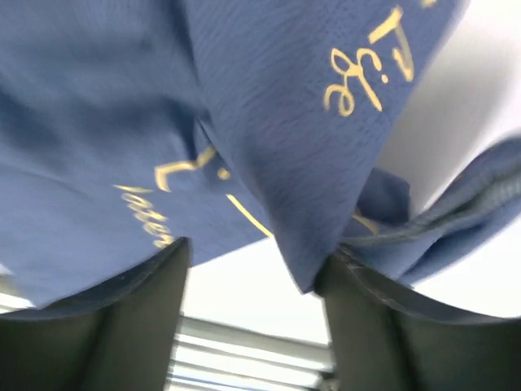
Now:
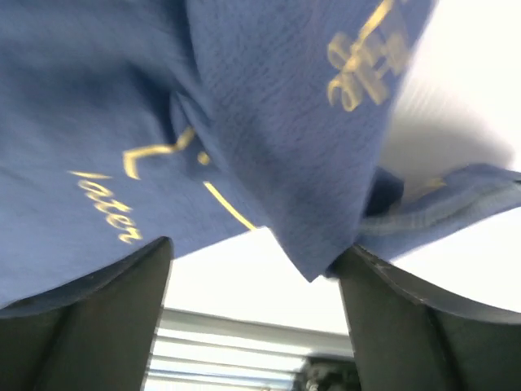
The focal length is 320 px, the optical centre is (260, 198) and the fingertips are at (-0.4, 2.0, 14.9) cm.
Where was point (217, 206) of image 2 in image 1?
[238, 215]
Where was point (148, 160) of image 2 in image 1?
[176, 175]
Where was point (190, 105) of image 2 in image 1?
[208, 125]
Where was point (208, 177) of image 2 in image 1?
[229, 190]
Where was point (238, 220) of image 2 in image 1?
[257, 227]
